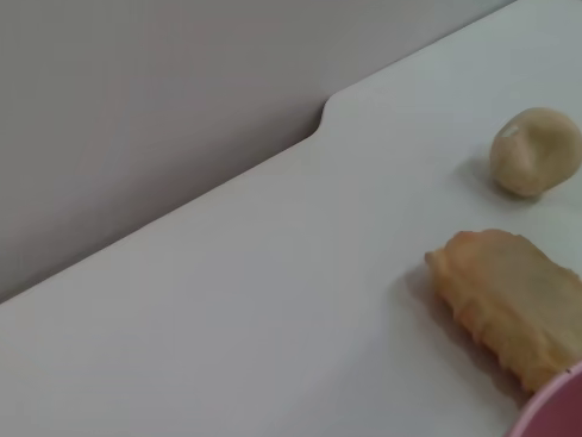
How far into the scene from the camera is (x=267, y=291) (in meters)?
0.401

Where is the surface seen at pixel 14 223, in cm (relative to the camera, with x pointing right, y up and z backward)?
(-14.2, -0.2, -37.2)

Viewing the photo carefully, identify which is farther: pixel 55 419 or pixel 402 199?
pixel 402 199

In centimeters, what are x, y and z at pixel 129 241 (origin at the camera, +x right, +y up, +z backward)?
(-9.2, -1.3, -41.1)

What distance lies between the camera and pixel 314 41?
49.6 cm

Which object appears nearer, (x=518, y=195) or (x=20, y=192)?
(x=20, y=192)

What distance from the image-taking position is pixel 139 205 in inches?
17.55

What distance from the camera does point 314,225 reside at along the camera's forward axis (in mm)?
448

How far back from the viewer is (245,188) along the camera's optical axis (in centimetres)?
46.2

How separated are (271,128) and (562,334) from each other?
0.246 meters

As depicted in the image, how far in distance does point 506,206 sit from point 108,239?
0.861 feet

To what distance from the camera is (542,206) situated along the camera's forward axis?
1.645 ft

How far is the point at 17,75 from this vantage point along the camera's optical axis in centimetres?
32.2

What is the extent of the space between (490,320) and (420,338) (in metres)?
0.040

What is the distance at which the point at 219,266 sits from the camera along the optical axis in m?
0.409

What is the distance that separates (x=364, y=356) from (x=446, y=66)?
0.329 m

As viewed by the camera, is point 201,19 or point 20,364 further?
point 201,19
